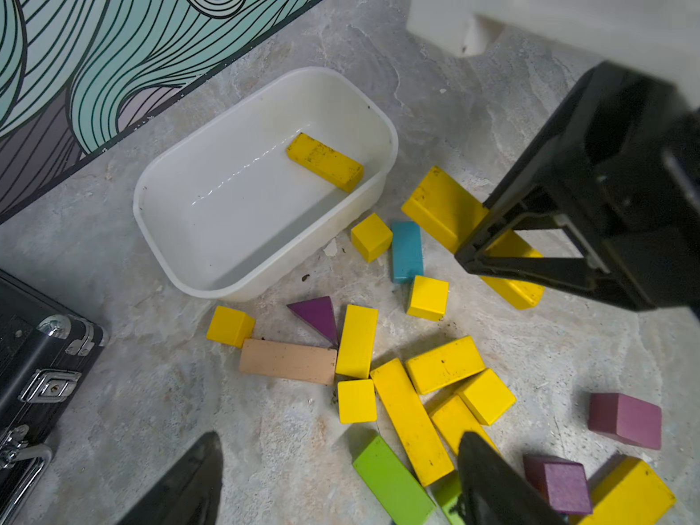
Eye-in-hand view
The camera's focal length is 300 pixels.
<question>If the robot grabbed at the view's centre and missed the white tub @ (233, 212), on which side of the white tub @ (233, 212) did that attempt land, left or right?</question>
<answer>Right.</answer>
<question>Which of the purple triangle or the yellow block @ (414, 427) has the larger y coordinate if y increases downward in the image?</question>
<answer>The yellow block.</answer>
